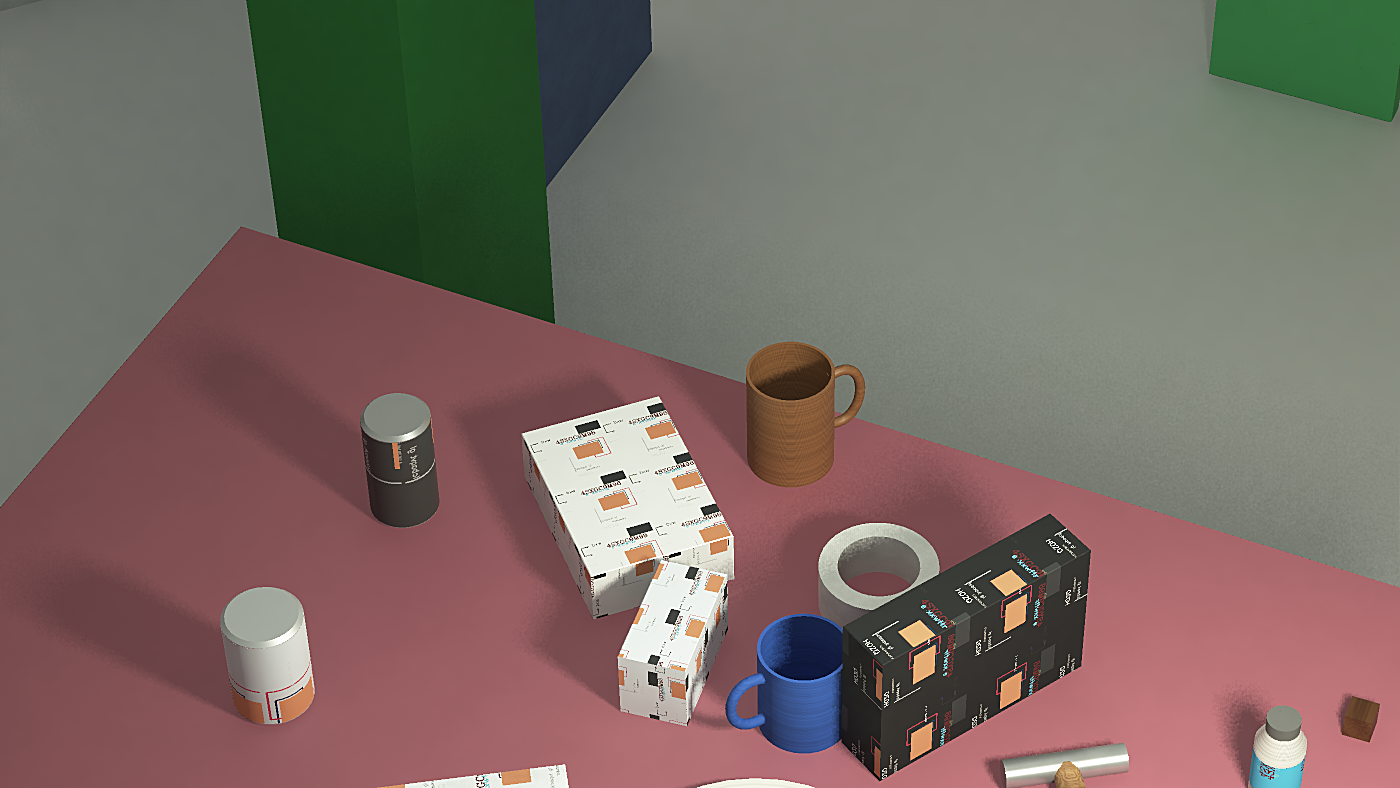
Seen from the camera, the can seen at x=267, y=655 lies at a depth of 3.1 m.
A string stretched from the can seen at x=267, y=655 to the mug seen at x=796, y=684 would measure 0.5 m.
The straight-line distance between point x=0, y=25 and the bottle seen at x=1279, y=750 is 2.9 m.
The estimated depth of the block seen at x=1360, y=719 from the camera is 3.1 m.
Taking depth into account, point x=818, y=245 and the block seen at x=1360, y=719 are 1.9 m apart.
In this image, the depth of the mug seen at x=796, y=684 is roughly 3.1 m.
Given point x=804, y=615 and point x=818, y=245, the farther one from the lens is point x=818, y=245.
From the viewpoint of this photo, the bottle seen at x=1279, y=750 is 3.0 m away.
